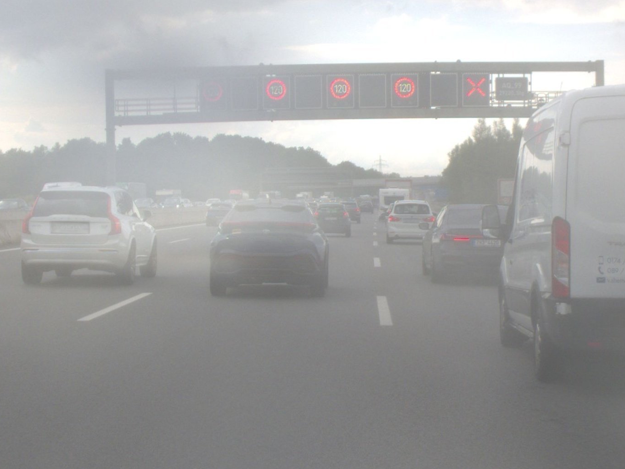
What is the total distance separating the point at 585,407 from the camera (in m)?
11.8

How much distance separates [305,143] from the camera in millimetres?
22829

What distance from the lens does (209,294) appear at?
22843mm

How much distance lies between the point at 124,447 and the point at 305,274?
13.3m

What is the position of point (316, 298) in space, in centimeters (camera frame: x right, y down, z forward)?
(5, 92, 2287)

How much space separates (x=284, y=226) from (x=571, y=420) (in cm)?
1196

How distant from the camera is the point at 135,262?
26.4m

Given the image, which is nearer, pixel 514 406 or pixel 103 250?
pixel 514 406

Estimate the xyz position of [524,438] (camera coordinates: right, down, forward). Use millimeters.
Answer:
(1431, 1367, 10568)

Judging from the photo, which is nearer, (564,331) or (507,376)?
(564,331)

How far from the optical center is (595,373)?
38.2ft

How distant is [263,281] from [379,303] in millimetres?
2025

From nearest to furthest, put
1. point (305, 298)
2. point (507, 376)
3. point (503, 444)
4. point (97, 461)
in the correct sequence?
point (97, 461)
point (503, 444)
point (507, 376)
point (305, 298)

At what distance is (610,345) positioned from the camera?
1144 centimetres

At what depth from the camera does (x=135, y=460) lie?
9.13m

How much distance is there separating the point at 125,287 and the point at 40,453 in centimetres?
1614

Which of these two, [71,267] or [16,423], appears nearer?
[16,423]

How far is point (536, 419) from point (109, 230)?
1508 cm

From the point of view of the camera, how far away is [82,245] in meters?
25.4

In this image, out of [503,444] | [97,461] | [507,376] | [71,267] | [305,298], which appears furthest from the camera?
[71,267]

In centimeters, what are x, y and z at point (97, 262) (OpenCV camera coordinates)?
(-351, 45, 2547)

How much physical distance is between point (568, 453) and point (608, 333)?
2.01 metres

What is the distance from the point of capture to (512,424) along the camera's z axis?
36.6ft
